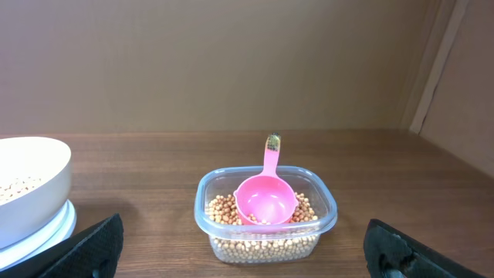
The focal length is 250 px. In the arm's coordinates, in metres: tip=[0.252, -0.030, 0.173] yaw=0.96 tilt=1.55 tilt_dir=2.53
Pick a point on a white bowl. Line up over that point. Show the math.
White bowl: pixel (35, 157)
Going straight down, the gripper lands: below the picture
Gap right in the picture ≈ -0.290 m
Gap up in the picture ≈ 0.226 m
Picture right, in the arm's axes = (cos(yaw), sin(yaw)) = (cos(0.96), sin(0.96)) = (0.574, 0.819)
Picture up, in the arm's axes = (-sin(yaw), cos(yaw)) = (-0.819, 0.574)
Move = gap right × picture right + gap up × picture up = -0.290 × (0.574, 0.819) + 0.226 × (-0.819, 0.574) = (-0.352, -0.108) m
Goal = tip + move = (0.252, -0.030) + (-0.352, -0.108) = (-0.100, -0.138) m
Length of the move = √((-0.352)² + (-0.108)²) = 0.368 m
Already lined up (within 0.02 m)? 0.368 ≥ 0.02, so no
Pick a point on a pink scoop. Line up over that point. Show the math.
Pink scoop: pixel (265, 194)
Going straight down, the gripper lands: below the picture
Gap right in the picture ≈ 0.030 m
Gap up in the picture ≈ 0.199 m
Picture right, in the arm's axes = (cos(yaw), sin(yaw)) = (cos(0.96), sin(0.96)) = (0.574, 0.819)
Picture up, in the arm's axes = (-sin(yaw), cos(yaw)) = (-0.819, 0.574)
Move = gap right × picture right + gap up × picture up = 0.030 × (0.574, 0.819) + 0.199 × (-0.819, 0.574) = (-0.146, 0.139) m
Goal = tip + move = (0.252, -0.030) + (-0.146, 0.139) = (0.106, 0.109) m
Length of the move = √((-0.146)² + 0.139²) = 0.202 m
Already lined up (within 0.02 m)? 0.202 ≥ 0.02, so no
